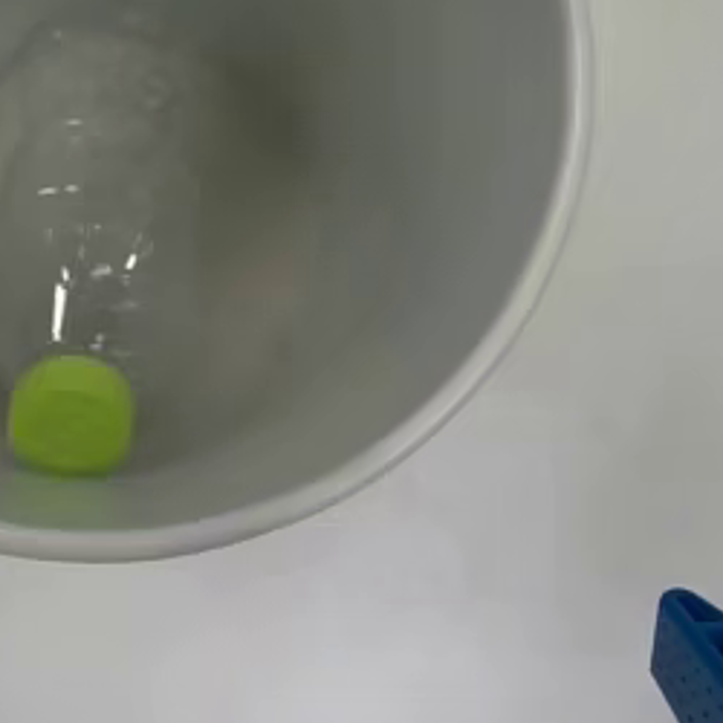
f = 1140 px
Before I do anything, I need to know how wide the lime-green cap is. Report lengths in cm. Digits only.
3.2
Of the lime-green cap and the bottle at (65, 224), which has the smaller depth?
lime-green cap
